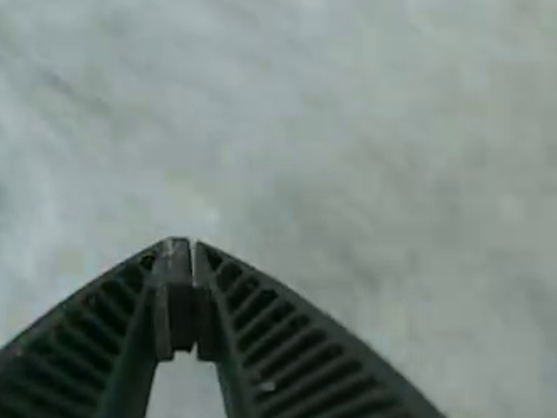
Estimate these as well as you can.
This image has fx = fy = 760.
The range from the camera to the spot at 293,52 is 5.8 inches.
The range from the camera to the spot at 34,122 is 5.7 inches.
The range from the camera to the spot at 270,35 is 5.7 inches.
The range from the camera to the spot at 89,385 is 3.9 inches.
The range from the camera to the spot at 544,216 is 6.6 inches.
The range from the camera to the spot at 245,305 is 4.4 inches.
